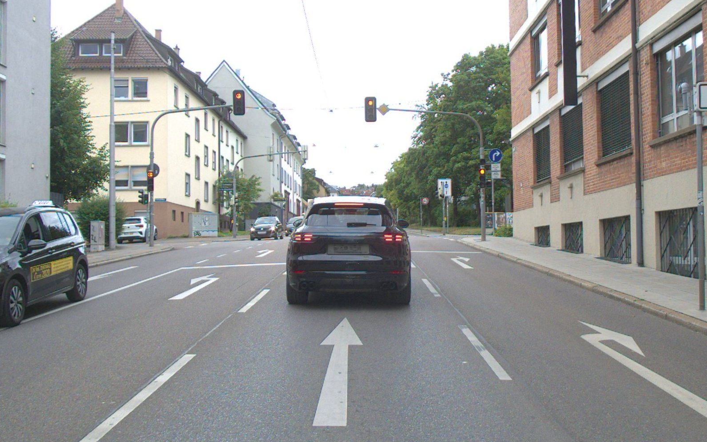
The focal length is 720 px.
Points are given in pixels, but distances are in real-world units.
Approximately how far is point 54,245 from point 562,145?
17.5 metres

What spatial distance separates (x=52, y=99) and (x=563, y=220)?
22201mm

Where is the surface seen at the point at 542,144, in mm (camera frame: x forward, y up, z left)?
(27143, 2785, -7202)

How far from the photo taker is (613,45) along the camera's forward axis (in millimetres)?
18913

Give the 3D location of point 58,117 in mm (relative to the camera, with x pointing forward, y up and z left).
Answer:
(31349, 4201, 12634)

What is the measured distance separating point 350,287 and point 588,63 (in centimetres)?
1354

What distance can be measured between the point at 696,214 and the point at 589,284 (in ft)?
9.45

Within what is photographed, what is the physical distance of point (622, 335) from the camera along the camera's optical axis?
886cm

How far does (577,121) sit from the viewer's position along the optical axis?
73.7 ft

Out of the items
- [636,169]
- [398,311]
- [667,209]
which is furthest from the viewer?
[636,169]

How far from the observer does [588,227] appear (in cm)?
2114

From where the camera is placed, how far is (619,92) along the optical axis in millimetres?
18775

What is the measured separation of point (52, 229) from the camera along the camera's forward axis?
12239mm

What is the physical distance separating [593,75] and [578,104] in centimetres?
194

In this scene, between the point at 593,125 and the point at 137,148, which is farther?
the point at 137,148

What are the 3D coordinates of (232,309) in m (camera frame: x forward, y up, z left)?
(10.97, -1.27, 1.82)

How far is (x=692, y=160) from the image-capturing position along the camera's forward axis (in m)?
14.4

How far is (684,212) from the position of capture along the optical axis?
15.1 m

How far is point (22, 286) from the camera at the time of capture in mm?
10654

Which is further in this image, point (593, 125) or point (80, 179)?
point (80, 179)

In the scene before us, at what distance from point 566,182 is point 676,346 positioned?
1567 cm

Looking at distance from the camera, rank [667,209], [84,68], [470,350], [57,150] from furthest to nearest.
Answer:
1. [84,68]
2. [57,150]
3. [667,209]
4. [470,350]
